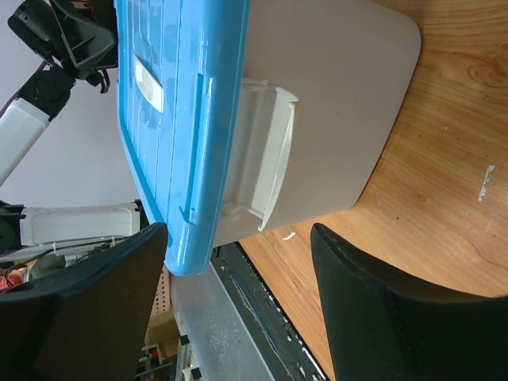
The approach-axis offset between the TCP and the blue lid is ninety-four millimetres.
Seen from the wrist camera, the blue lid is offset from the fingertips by thirty millimetres to the left.
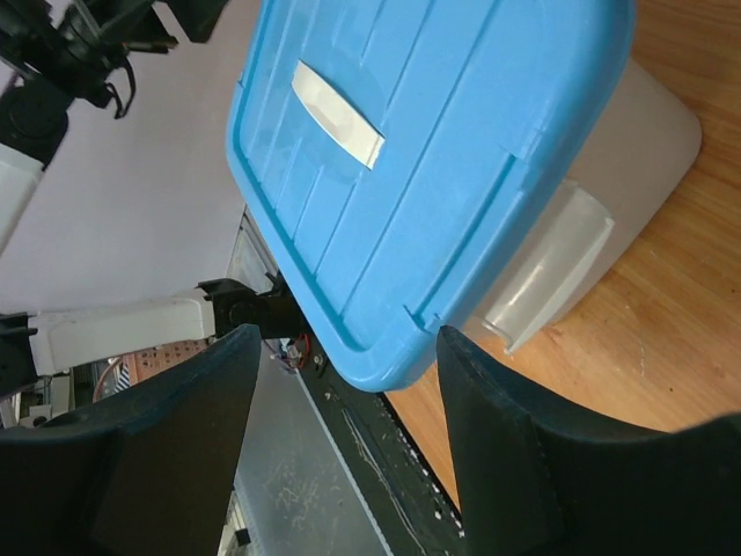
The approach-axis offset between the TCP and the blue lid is one hundred two millimetres.
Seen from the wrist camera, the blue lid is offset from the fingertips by fifty-seven millimetres to the right.
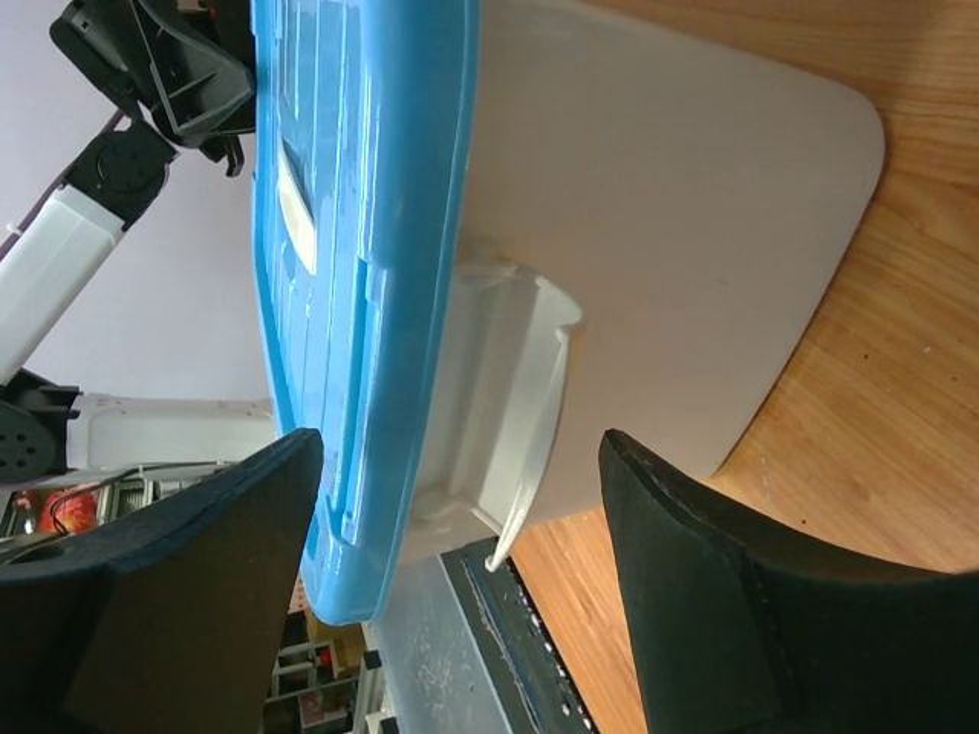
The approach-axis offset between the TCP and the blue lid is twenty-nine millimetres.
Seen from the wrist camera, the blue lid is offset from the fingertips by fifteen millimetres to the left.
